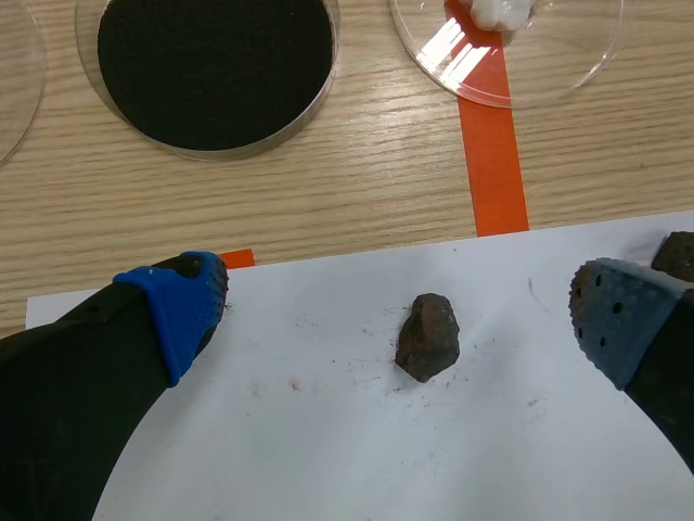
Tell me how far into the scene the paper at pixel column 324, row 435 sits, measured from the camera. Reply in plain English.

Depth: 153 mm.

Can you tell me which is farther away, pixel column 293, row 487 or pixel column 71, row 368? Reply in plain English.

Pixel column 293, row 487 is the more distant one.

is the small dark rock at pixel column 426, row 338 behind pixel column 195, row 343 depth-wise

Yes.

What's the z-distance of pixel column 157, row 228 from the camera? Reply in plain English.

Depth: 153 mm.

